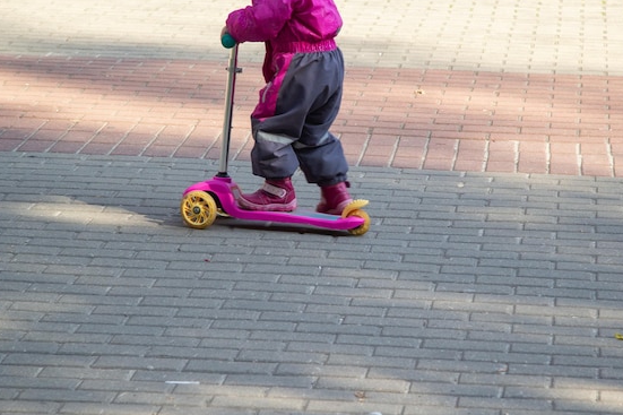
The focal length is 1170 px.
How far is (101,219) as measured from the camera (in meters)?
6.41

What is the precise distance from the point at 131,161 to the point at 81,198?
0.77 metres

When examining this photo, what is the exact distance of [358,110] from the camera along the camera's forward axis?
860 centimetres

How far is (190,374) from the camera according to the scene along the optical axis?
4526mm

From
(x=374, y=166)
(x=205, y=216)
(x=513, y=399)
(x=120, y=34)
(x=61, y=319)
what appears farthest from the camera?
(x=120, y=34)

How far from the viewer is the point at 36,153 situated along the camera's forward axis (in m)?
7.61

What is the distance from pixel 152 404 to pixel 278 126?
2.16 m

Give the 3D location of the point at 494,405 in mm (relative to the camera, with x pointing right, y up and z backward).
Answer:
(666, -720, -4263)

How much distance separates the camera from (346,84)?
9.34 m

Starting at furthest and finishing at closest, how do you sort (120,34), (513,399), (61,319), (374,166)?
(120,34), (374,166), (61,319), (513,399)

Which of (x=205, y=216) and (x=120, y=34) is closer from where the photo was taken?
(x=205, y=216)

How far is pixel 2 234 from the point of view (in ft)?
20.2

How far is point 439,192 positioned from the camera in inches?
270

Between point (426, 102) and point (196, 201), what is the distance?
10.1 ft

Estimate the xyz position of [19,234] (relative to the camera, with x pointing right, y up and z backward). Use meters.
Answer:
(-1.53, -0.14, -6.17)

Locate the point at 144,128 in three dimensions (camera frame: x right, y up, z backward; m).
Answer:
(-1.16, 0.55, -8.14)

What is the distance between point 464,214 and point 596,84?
3.30 meters

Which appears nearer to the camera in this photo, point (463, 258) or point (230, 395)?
point (230, 395)

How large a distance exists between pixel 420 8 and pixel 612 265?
7247 mm

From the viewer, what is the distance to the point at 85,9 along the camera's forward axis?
1234 cm

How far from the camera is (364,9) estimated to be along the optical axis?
492 inches

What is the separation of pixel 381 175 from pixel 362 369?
2732 millimetres

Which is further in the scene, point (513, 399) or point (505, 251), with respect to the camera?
point (505, 251)
